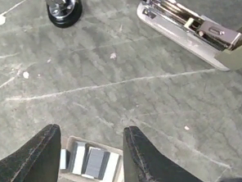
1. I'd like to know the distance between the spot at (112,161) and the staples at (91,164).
1.9 centimeters
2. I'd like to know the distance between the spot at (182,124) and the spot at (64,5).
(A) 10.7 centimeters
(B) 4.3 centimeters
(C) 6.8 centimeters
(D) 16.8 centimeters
(D) 16.8 centimeters
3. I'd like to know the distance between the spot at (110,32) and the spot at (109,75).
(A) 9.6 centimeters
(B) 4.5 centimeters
(B) 4.5 centimeters
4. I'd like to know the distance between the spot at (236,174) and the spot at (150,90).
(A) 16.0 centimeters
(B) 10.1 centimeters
(B) 10.1 centimeters
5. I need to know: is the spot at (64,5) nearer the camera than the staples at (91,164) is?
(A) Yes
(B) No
(B) No
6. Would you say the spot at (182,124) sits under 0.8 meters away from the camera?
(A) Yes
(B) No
(A) Yes
